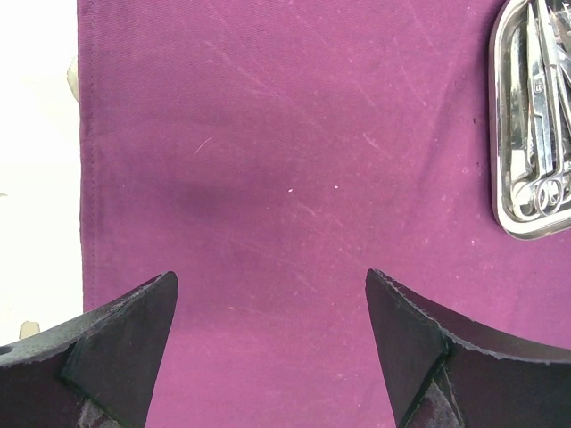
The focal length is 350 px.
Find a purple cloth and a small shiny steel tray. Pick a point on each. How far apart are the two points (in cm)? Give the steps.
Purple cloth: at (280, 147), depth ~ 19.6 cm
Small shiny steel tray: at (530, 45), depth ~ 20.4 cm
Gap across the image ~ 16.1 cm
Depth gap = 20.4 - 19.6 = 0.8 cm
Straight-line distance = sqrt(gap across the image**2 + depth gap**2) = sqrt(16.1**2 + 0.8**2) = 16.1 cm
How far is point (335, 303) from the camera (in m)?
0.24
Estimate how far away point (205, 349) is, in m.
0.23
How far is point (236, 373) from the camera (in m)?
0.24
